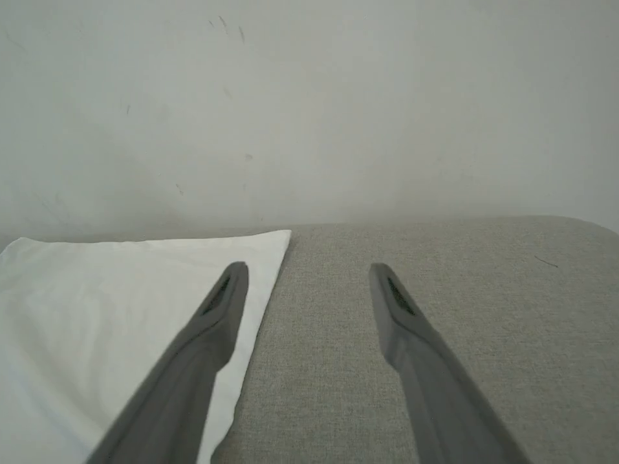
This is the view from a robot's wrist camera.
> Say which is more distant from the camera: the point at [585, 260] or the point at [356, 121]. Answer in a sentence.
I think the point at [356, 121].
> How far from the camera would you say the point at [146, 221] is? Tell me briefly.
Around 0.556m.
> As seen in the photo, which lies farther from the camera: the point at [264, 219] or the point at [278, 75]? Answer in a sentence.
The farther one is the point at [264, 219].
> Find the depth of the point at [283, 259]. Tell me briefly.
0.328m, roughly.
